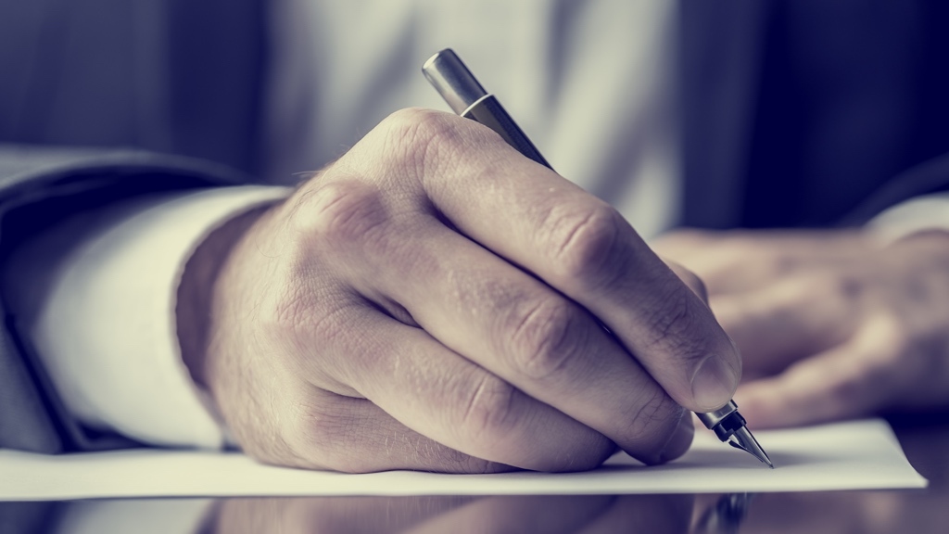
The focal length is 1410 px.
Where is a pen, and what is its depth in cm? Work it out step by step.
Location: (512, 134)
Opposite edges: (436, 54), (772, 467)
Size in the image = sqrt((772 - 436)^2 + (467 - 54)^2) = 532 px
Actual size ≈ 12.7 cm
Distance = focal length * actual size / size in the image = 1410 * 12.7 / 532 = 33.7 cm
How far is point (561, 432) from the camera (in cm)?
31.5
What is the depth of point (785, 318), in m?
0.447
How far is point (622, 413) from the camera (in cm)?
31.1
